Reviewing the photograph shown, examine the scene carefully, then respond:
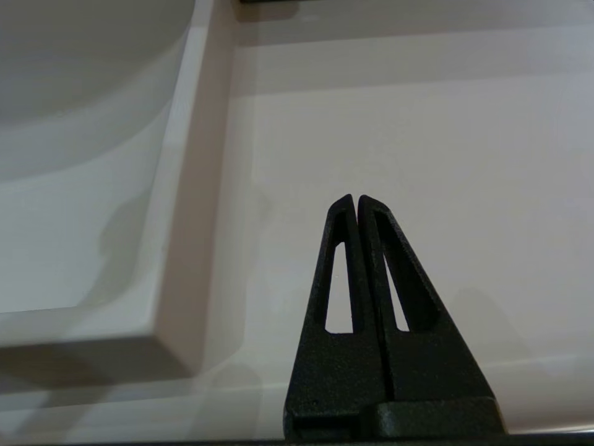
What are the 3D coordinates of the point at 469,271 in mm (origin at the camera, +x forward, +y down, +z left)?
(242, 30, -109)

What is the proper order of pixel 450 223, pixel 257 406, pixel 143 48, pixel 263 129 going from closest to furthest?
1. pixel 257 406
2. pixel 450 223
3. pixel 263 129
4. pixel 143 48

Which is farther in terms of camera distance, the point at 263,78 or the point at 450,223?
the point at 263,78

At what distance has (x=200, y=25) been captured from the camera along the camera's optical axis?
1.069 feet

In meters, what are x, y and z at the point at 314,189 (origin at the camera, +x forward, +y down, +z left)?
(0.295, -0.025, -0.014)

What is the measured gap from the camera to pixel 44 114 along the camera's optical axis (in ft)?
1.423

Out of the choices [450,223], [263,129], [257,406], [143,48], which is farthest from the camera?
[143,48]

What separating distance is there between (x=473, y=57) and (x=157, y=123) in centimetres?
29.5

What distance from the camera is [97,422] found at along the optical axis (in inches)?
8.81

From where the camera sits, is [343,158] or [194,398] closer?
[194,398]

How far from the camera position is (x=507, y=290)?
23.1 cm

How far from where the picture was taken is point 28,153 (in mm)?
413

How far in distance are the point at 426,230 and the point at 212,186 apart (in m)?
0.154

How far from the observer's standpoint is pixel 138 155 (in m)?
0.363

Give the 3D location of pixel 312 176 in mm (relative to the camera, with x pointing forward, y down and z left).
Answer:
(302, -35, -12)

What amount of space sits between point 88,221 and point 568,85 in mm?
420

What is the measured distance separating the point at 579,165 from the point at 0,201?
484 millimetres

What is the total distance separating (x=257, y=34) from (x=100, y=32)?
14.7 cm

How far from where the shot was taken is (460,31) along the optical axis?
14.87 inches

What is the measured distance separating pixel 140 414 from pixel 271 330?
83 millimetres

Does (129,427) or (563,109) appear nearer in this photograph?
(129,427)

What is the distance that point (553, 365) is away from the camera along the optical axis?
0.204 meters

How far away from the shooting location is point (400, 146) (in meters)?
0.307
